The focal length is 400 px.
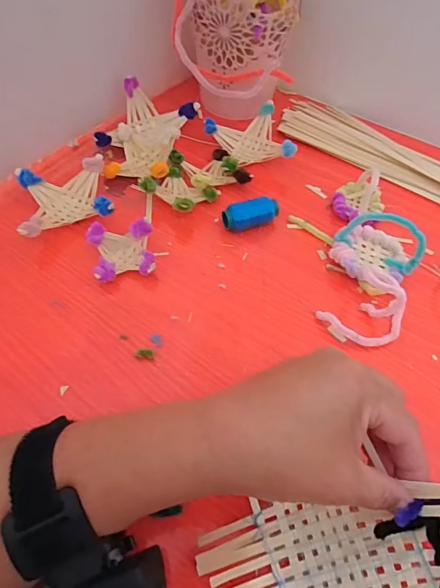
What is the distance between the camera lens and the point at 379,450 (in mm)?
228

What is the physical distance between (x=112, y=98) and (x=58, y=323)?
1.001ft

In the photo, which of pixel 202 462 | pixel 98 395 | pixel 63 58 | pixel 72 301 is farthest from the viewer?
pixel 63 58

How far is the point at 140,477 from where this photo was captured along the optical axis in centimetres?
18.3

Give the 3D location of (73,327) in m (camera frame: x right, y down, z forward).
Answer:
(-0.122, 0.028, 0.333)

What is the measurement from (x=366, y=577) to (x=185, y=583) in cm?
10.4

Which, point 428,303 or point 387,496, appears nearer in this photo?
point 387,496

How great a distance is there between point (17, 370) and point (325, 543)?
24.6 cm

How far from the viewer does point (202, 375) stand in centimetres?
31.3

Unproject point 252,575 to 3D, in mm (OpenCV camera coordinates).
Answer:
(19, 166, 237)

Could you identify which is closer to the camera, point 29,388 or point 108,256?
point 29,388

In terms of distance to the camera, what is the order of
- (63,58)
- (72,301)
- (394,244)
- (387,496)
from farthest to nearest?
(63,58) > (394,244) > (72,301) > (387,496)

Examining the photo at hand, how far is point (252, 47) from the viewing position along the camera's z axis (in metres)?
0.429

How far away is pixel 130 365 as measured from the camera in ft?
1.029

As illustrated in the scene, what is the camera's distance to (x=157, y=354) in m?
0.319

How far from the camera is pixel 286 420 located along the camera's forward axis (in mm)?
187

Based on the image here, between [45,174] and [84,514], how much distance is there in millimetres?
356

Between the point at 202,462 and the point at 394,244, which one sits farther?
the point at 394,244

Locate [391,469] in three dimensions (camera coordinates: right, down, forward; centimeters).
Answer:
(9.7, 9.9, 22.6)

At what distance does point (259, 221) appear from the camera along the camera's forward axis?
0.388m

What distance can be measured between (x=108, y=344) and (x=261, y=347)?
0.407 feet

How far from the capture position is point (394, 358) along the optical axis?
0.327m

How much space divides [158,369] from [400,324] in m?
0.207
